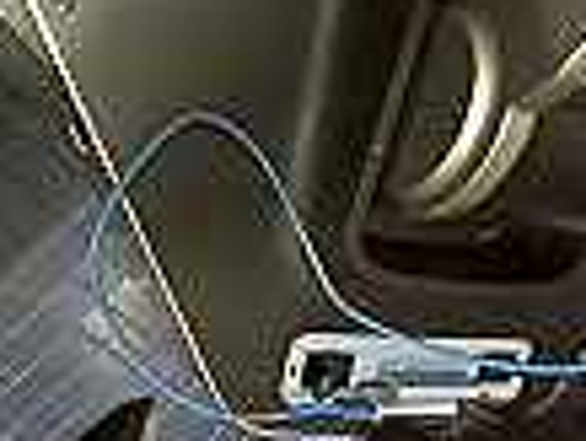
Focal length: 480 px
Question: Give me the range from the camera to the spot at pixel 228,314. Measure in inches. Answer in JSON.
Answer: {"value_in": 12}

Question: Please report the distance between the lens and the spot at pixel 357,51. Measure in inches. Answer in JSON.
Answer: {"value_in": 11}

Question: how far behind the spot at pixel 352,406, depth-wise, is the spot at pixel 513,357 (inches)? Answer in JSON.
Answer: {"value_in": 3}

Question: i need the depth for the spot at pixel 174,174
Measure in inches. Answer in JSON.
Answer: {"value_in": 11}

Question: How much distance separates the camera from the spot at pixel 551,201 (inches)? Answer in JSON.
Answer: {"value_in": 11}

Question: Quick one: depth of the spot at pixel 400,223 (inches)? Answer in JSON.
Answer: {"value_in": 15}

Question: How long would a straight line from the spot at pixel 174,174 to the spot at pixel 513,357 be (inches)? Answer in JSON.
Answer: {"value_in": 13}

